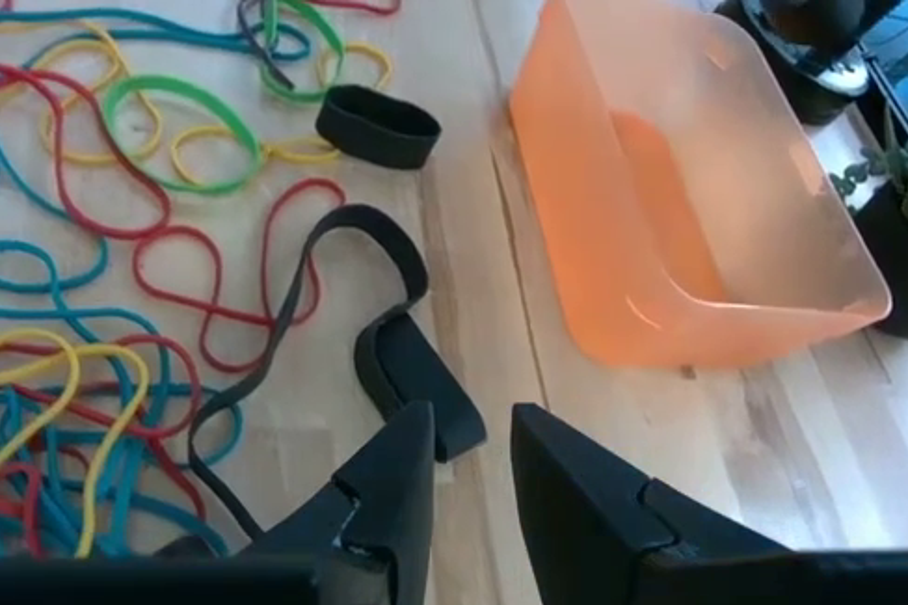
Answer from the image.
the translucent orange bin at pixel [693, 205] side-to-side offset from the gripper axis (centimetres; count right as positive) ... 14.1
jaw tips to the translucent orange bin forward along the tool axis (centimetres) ... 25.4
